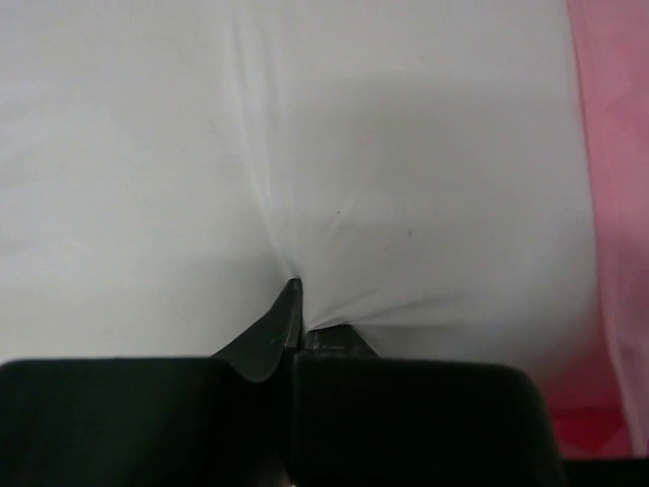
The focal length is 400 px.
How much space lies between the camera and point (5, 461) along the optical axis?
29 mm

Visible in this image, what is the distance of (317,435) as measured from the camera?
0.096 feet

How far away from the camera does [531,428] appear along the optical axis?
30 mm

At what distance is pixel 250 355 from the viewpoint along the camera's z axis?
0.261 ft

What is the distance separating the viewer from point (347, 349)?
0.273 ft

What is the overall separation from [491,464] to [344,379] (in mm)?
12

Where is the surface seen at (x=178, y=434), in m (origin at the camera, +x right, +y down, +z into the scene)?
(-0.011, 0.015, 0.030)

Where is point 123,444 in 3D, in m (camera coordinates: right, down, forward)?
(-0.015, 0.015, 0.029)

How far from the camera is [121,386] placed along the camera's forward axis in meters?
0.03

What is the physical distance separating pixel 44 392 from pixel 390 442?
28 millimetres

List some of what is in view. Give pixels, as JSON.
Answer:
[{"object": "pink pillowcase", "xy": [614, 152]}, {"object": "white pillow", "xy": [385, 162]}]

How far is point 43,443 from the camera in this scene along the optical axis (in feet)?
0.10

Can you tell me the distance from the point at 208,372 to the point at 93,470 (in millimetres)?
11

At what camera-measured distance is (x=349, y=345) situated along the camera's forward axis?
86 millimetres
